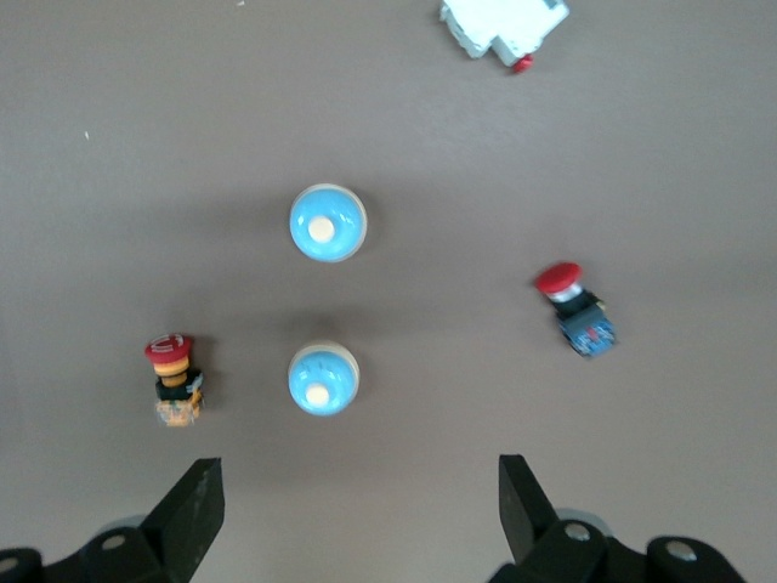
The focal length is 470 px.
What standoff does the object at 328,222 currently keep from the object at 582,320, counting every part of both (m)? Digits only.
0.147
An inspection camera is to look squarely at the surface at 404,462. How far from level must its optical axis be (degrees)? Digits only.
90
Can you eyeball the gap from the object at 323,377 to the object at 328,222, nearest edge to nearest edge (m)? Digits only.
0.083
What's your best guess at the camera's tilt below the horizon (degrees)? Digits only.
74
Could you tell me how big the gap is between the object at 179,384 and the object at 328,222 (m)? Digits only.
0.140
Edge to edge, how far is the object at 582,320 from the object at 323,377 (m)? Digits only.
0.169
